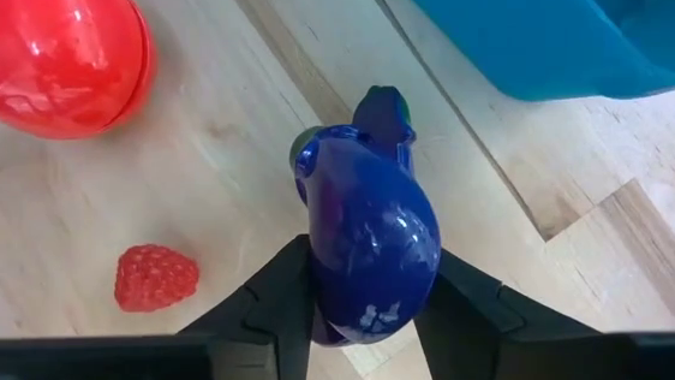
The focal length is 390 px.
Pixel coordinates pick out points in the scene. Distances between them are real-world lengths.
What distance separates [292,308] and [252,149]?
0.289ft

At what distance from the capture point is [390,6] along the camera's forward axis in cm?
14.6

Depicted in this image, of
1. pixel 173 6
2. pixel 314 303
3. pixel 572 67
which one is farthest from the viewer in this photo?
pixel 173 6

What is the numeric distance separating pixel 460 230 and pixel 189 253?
10.2cm

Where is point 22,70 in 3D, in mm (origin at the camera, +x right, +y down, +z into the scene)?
(-86, -33, 103)

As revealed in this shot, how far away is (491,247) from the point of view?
148 millimetres

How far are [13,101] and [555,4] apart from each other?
0.490 feet

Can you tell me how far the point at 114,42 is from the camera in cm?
11.1

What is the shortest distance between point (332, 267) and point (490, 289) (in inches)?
1.23

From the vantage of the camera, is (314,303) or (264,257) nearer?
(314,303)

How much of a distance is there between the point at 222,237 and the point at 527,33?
0.399ft

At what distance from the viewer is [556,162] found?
14.9 centimetres

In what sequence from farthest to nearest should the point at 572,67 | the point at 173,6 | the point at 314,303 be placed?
the point at 173,6, the point at 572,67, the point at 314,303

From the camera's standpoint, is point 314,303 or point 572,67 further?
point 572,67

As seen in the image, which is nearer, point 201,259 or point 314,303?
point 314,303

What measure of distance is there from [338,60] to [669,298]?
0.511 ft

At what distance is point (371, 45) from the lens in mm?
146

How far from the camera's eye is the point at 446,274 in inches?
3.21

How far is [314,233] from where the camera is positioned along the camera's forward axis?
89 millimetres

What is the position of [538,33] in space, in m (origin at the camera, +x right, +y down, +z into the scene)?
(0.058, -0.045, 0.112)

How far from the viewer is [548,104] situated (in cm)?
14.9

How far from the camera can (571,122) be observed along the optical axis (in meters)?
0.149

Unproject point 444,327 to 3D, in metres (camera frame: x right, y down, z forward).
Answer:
(0.022, 0.028, 0.081)
